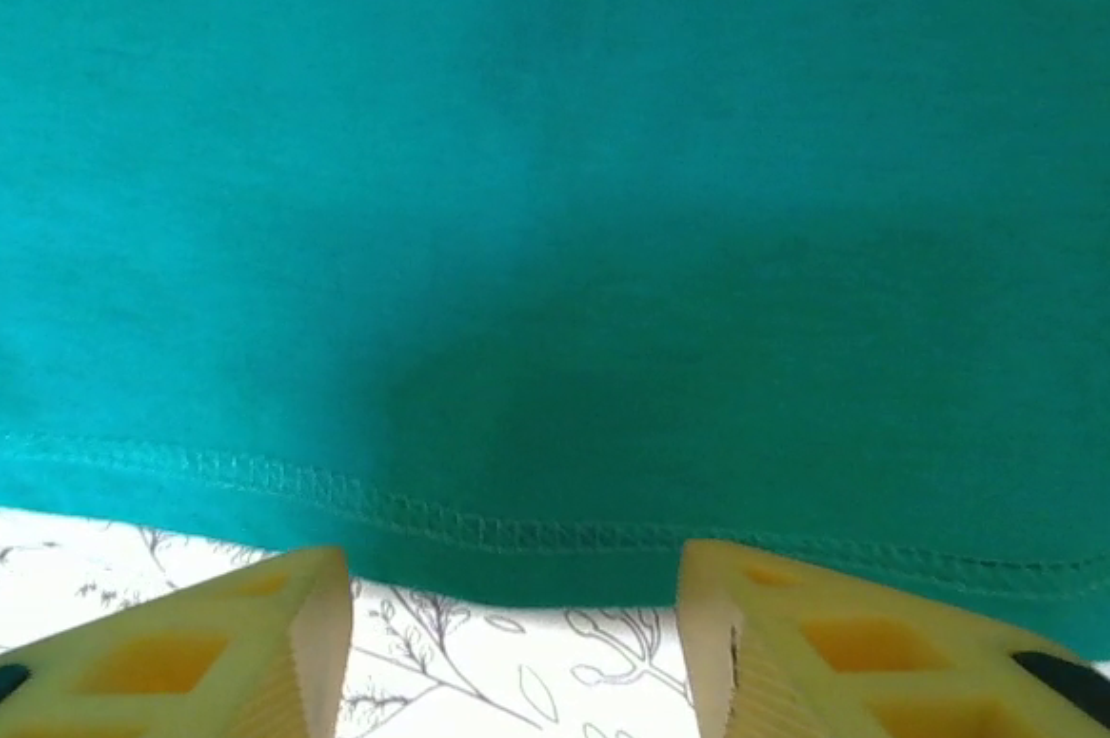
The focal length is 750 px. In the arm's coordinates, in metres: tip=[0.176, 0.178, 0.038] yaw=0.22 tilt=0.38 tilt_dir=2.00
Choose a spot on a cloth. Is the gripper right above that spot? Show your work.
Cloth: pixel (494, 217)
Spot straight below the gripper: (526, 509)
Offset right in the image: about -0.004 m
Offset up in the image: about 0.045 m
Image right, in the arm's axes = (cos(yaw), sin(yaw)) = (cos(0.22), sin(0.22)) = (0.976, 0.218)
Image up, in the arm's axes = (-sin(yaw), cos(yaw)) = (-0.218, 0.976)
Move = offset right * image right + offset up * image up = -0.004 * (0.976, 0.218) + 0.045 * (-0.218, 0.976) = (-0.014, 0.043) m
Goal = tip + move = (0.176, 0.178) + (-0.014, 0.043) = (0.162, 0.221) m
Distance to move = sqrt((-0.014)^2 + 0.043^2) = 0.045 m
Lined up (within 0.02 m)? 0.045 >= 0.02, so no
